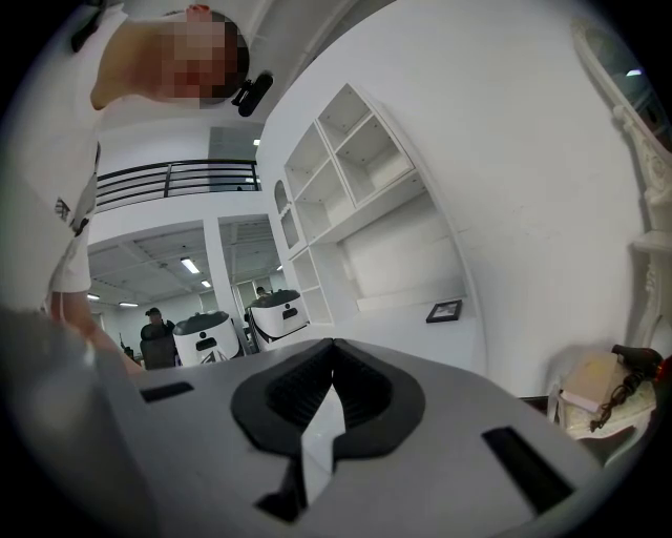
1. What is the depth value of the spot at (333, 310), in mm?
Depth: 905 millimeters.
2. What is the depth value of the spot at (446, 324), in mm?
Depth: 430 millimeters.
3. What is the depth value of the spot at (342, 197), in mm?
Depth: 990 millimeters.
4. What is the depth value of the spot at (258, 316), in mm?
Depth: 1362 millimeters.
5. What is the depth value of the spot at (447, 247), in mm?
Depth: 626 millimeters.
